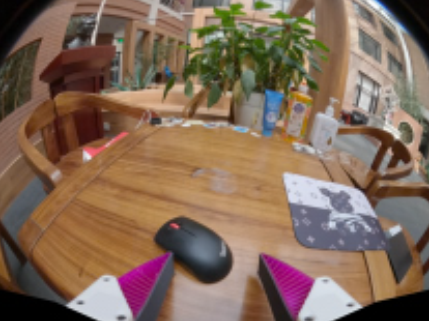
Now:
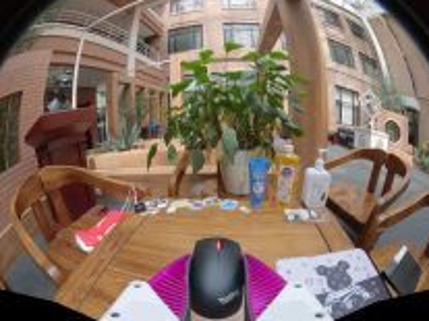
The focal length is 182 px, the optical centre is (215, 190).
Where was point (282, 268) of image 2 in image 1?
[289, 179]
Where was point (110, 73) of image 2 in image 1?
[131, 21]
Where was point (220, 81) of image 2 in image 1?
[246, 31]
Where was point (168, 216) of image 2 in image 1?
[182, 129]
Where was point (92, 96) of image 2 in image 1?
[108, 42]
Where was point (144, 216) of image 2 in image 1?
[158, 127]
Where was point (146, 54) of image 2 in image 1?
[170, 6]
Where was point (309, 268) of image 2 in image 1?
[314, 186]
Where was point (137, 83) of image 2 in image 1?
[157, 31]
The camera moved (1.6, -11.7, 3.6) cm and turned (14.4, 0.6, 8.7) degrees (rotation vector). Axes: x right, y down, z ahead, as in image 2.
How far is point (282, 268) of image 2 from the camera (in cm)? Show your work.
Same point in image 1: (289, 179)
Lens distortion: too large to triangulate
Depth by eye: about 33.4 cm
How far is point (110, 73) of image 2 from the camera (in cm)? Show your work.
Same point in image 1: (131, 21)
Lens distortion: too large to triangulate
Depth by eye: about 397.9 cm
